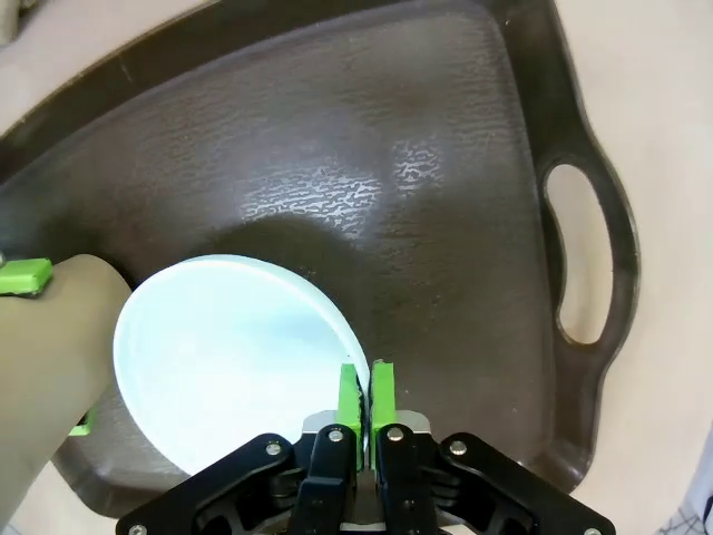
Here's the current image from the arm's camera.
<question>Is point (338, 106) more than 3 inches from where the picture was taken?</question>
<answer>Yes.</answer>
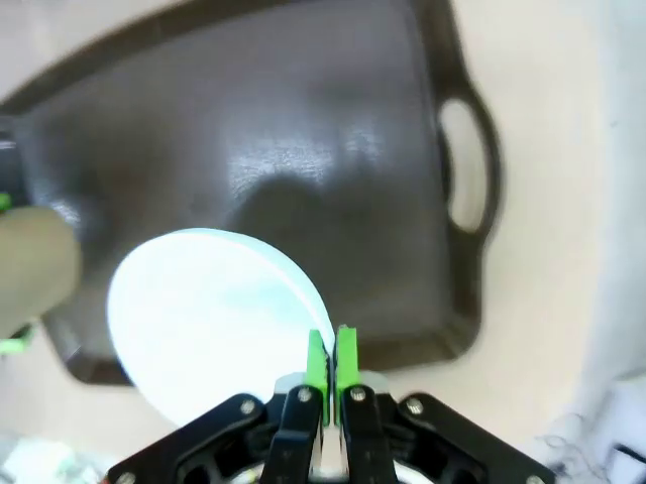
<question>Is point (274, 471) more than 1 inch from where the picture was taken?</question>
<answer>Yes.</answer>
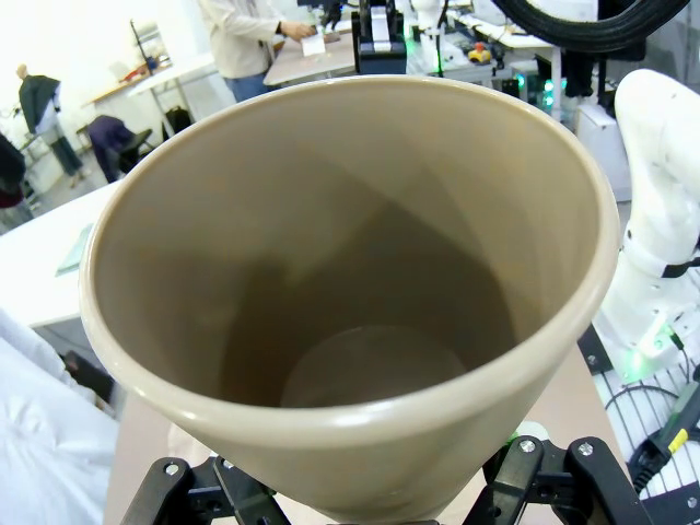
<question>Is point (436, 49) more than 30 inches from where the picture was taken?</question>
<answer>Yes.</answer>
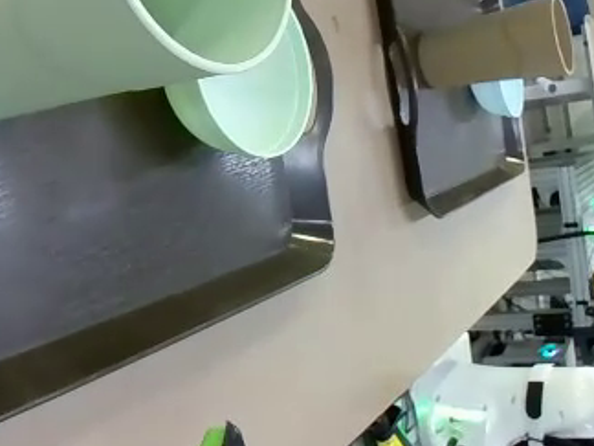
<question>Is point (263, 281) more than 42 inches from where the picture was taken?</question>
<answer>No.</answer>
